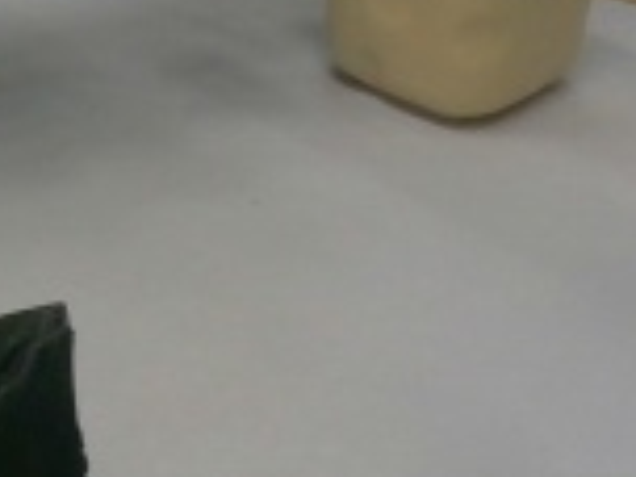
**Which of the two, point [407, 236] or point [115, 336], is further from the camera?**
point [407, 236]

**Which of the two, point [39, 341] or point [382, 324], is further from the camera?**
point [382, 324]

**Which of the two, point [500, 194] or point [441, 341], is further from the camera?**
point [500, 194]

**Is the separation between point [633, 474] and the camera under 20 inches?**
Yes

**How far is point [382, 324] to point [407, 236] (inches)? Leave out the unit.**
1.7

